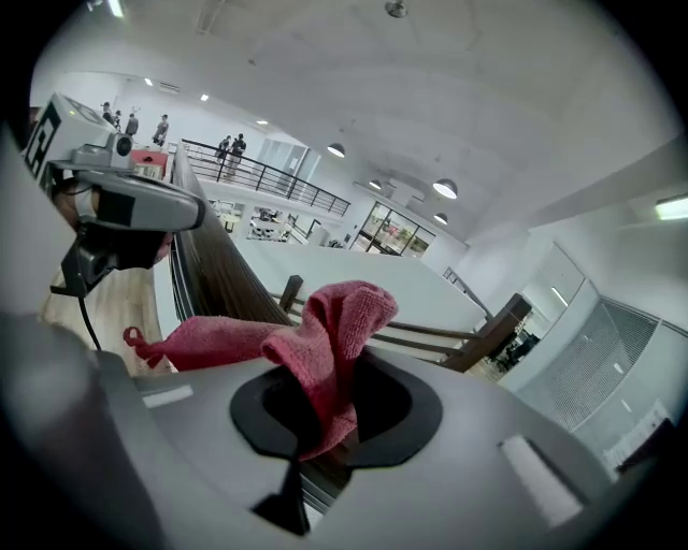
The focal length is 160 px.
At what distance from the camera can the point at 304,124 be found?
3.636 m

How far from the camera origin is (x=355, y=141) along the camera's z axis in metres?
4.401

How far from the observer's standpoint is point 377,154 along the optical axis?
4587 millimetres

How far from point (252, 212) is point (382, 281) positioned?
4609 millimetres

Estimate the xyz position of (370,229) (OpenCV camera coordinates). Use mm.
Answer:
(1263, -1812, 7505)

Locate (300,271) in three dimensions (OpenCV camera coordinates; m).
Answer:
(-0.555, 0.048, 2.042)

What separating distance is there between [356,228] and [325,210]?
176.1cm

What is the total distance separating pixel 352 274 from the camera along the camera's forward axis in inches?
64.89

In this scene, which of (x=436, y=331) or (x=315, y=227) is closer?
(x=436, y=331)

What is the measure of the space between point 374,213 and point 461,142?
16.940 ft

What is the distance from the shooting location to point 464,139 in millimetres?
2115

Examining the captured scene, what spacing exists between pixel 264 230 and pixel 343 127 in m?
4.246

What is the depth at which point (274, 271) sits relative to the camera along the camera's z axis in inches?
92.23

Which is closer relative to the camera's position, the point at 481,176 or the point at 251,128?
the point at 481,176

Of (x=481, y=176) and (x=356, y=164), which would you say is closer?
(x=481, y=176)

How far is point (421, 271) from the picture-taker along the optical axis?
4.231 ft

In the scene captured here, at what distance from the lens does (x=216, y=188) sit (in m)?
3.157
